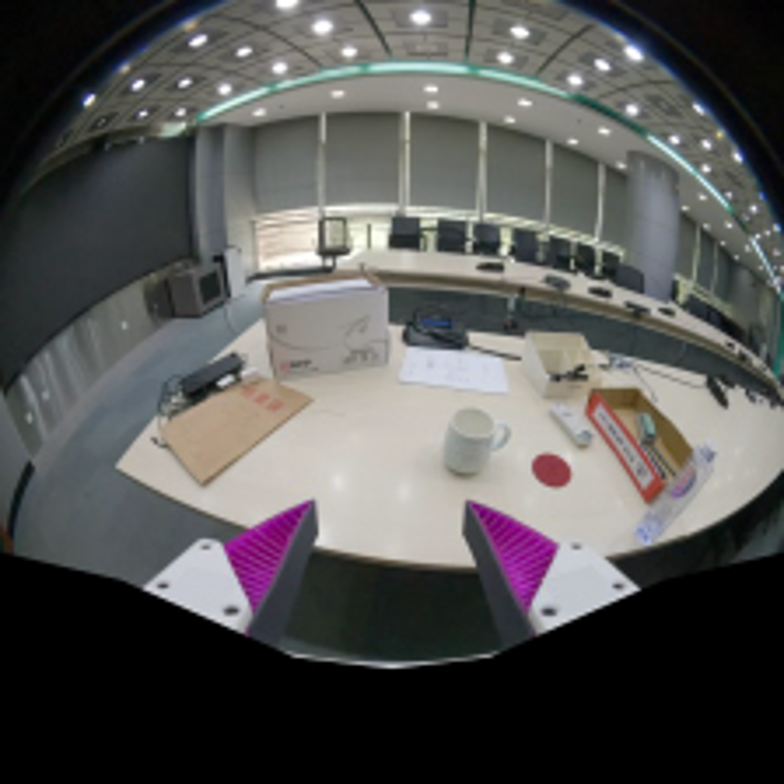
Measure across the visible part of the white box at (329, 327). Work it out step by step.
Physical span ≈ 31.3 cm
Opposite edges: (266, 335), (388, 320)
Span in pixels = √((388 - 266)² + (335 - 320)²) = 123 px
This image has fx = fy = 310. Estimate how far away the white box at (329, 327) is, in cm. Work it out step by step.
Depth = focal length × physical span / span in pixels = 310 × 31.3 / 123 = 78.9 cm
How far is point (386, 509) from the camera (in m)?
0.481
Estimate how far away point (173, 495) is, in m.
0.455
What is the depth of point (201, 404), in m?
0.679
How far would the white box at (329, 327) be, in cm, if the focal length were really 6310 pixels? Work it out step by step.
Depth = focal length × physical span / span in pixels = 6310 × 31.3 / 123 = 1605.7 cm
